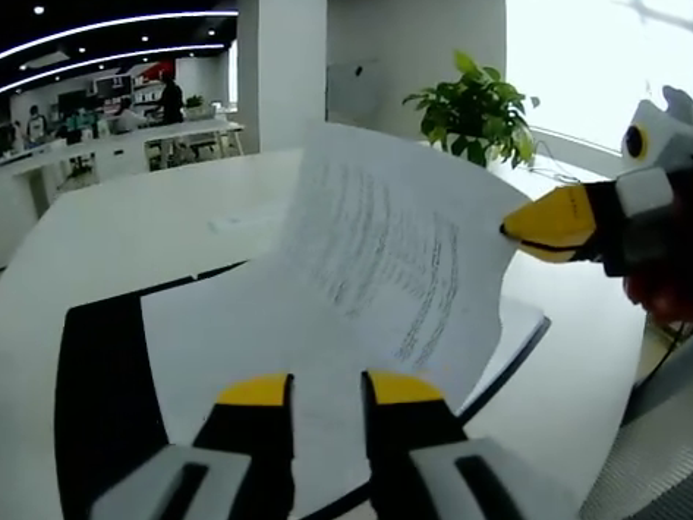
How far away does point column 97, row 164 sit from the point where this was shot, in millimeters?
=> 1578 millimeters.
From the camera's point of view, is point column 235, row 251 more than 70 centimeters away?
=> No.
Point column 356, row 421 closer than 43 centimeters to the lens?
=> Yes.
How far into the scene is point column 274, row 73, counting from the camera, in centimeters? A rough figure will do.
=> 240 centimeters.
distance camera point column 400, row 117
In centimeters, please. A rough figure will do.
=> 285 centimeters.
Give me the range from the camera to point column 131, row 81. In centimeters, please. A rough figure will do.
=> 330 centimeters.
